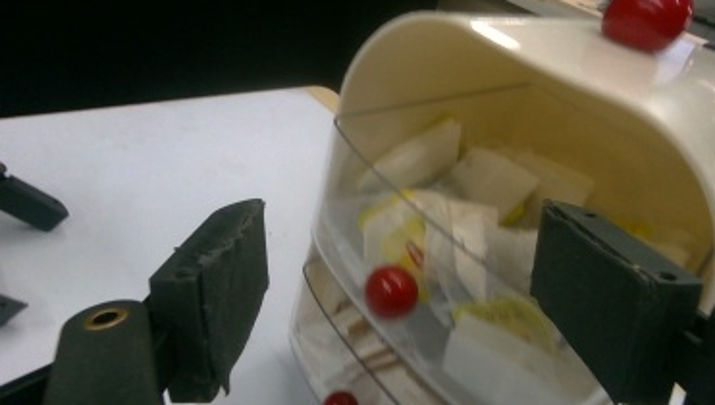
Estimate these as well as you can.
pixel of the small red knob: 392,290
